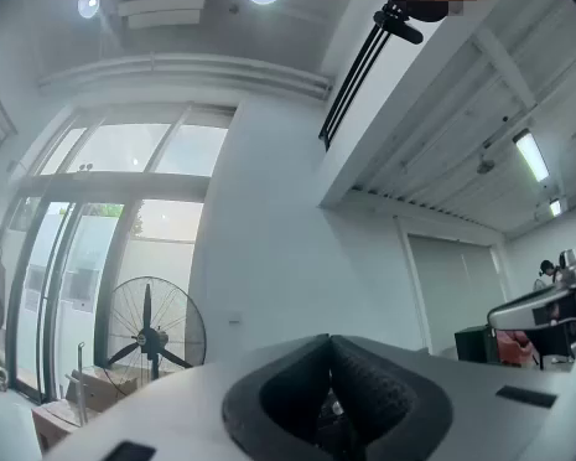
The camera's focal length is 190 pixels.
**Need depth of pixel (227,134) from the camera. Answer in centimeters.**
235.9 cm

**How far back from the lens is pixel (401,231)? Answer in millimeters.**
2251 mm

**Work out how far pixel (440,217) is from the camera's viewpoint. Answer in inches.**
98.0 in

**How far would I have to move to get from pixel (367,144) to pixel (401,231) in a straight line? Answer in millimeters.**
1484 mm

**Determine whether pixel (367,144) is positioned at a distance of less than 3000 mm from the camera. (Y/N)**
Y

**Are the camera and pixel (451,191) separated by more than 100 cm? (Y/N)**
Y

